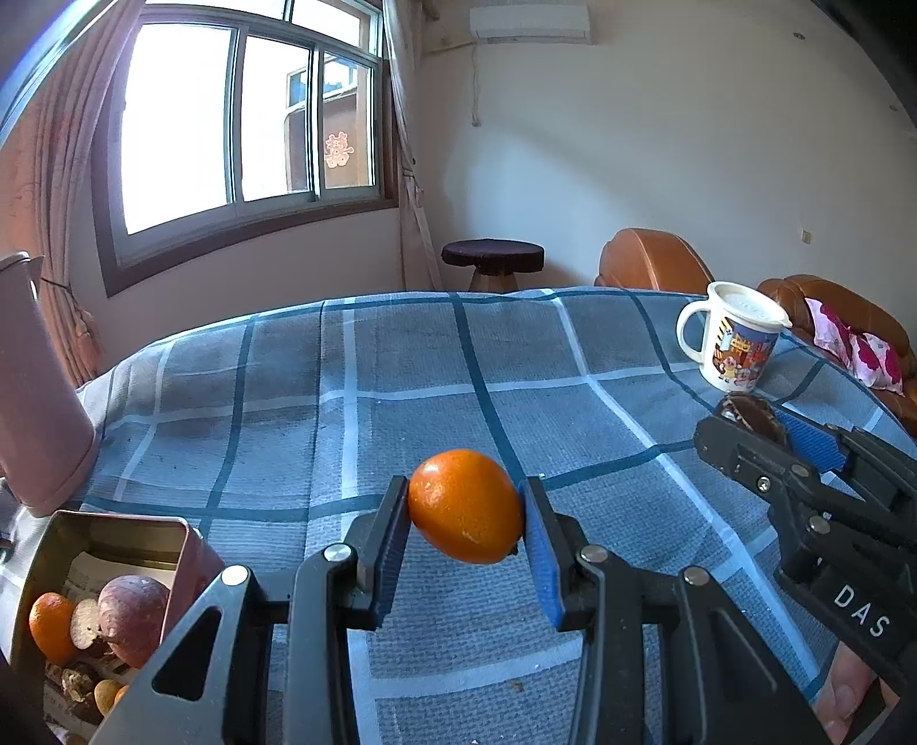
What's the small orange fruit @ (463, 500)'s width? 39 millimeters
Which of the glazed cartoon mug and the small orange fruit @ (463, 500) is the camera farther from? The glazed cartoon mug
